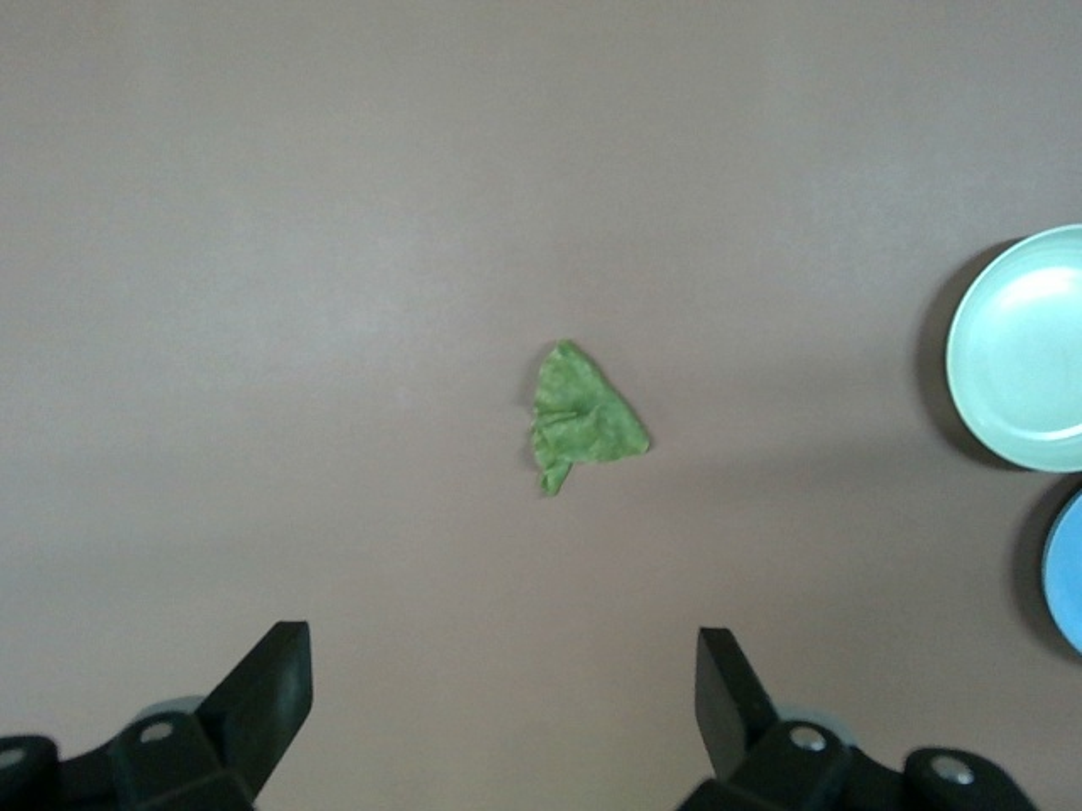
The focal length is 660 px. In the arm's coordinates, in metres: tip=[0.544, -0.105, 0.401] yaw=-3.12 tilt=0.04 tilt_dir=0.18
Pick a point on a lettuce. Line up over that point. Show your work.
Lettuce: pixel (579, 424)
Where the gripper would land: (551, 443)
Gap right in the image ≈ 0.023 m
Gap up in the image ≈ 0.015 m
Image right, in the arm's axes = (cos(yaw), sin(yaw)) = (cos(-3.12), sin(-3.12)) = (-1.000, -0.022)
Image up, in the arm's axes = (-sin(yaw), cos(yaw)) = (0.022, -1.000)
Move = gap right × image right + gap up × image up = 0.023 × (-1.000, -0.022) + 0.015 × (0.022, -1.000) = (-0.023, -0.016) m
New position = tip + move = (0.544, -0.105) + (-0.023, -0.016) = (0.521, -0.121) m
Distance to move = √((-0.023)² + (-0.016)²) = 0.028 m
Lined up before moving (within 0.02 m)? 0.028 ≥ 0.02, so no
